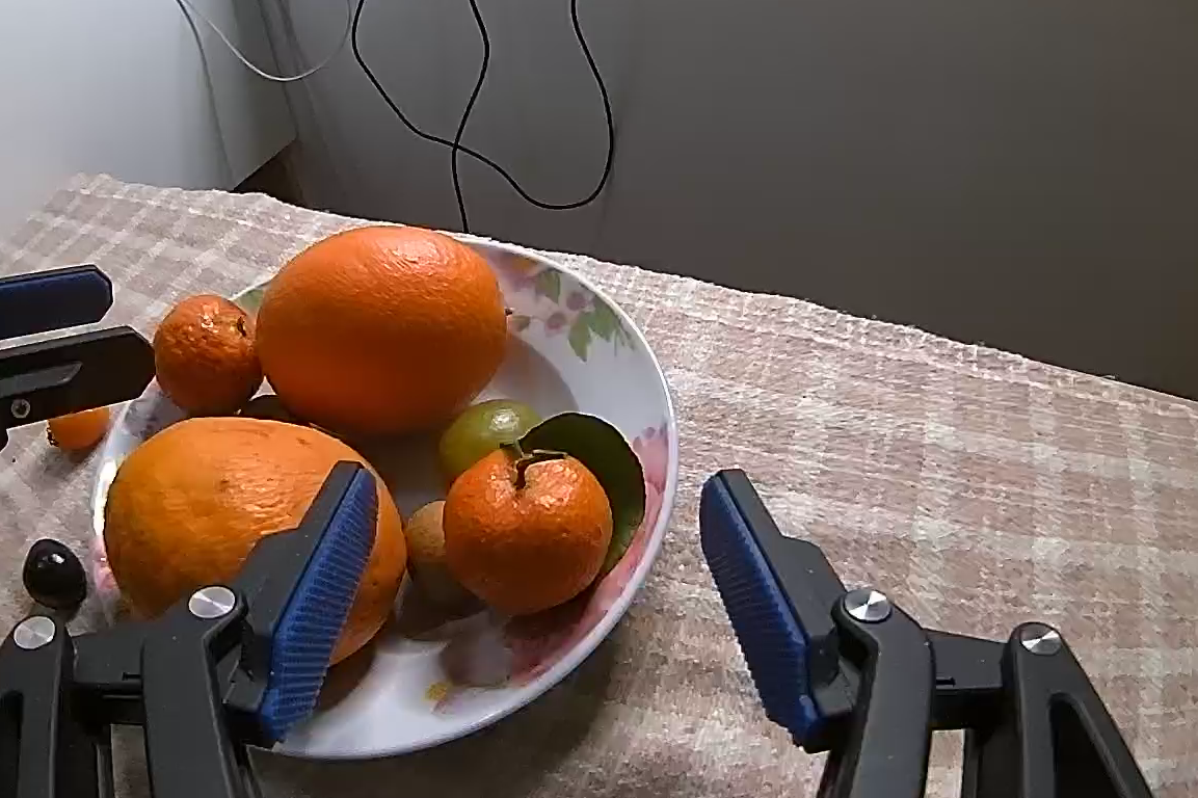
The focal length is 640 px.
Question: Please work out how wide the tiny orange fruit @ (526, 528) is.
Answer: 35mm

